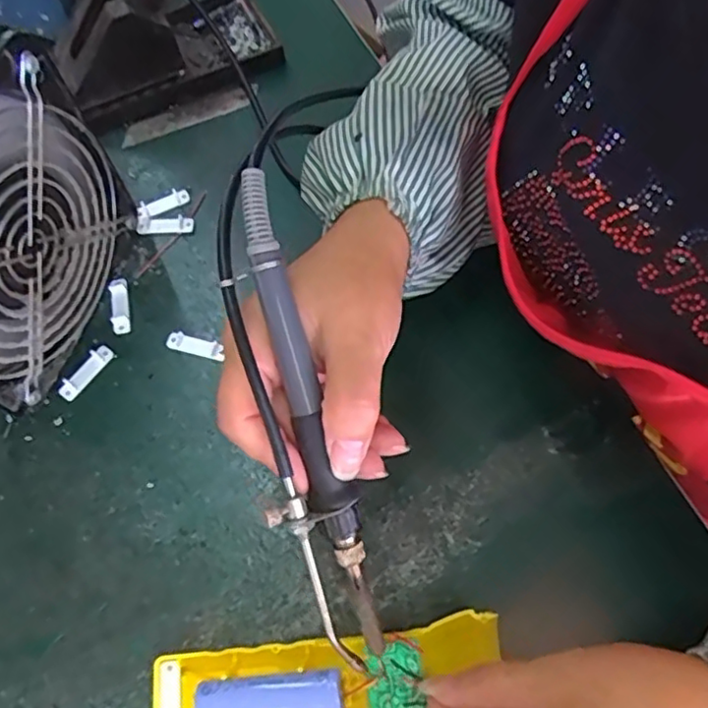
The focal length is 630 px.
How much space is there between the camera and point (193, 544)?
0.331 metres

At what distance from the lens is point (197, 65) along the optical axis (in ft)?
1.511

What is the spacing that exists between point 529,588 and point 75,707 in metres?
0.229

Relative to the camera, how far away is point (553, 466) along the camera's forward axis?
34.4 cm

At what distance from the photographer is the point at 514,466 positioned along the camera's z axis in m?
0.343

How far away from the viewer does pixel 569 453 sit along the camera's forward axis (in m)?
0.346

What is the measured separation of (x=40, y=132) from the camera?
0.976ft

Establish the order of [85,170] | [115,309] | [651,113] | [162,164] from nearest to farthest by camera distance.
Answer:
[651,113] → [85,170] → [115,309] → [162,164]

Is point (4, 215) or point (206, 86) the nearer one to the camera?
point (4, 215)

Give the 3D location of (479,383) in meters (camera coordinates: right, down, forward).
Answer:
(0.072, 0.017, 0.360)

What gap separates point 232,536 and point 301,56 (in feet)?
1.135

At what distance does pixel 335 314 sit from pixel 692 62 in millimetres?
146

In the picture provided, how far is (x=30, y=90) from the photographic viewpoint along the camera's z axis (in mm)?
290

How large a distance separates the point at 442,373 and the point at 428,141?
0.420 feet

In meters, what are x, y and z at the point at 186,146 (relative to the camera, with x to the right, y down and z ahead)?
(-0.118, -0.146, 0.441)

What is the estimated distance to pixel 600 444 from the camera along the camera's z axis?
0.348 m

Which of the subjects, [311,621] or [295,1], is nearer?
[311,621]

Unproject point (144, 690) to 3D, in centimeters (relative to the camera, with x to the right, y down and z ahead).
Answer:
(-10.2, 16.3, 30.4)

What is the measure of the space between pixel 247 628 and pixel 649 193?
27.0cm

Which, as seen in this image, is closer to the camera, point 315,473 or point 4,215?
point 315,473

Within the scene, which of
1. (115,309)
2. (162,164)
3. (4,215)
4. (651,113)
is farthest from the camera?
(162,164)

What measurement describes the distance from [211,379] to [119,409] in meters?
0.055

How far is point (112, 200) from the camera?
37.1cm
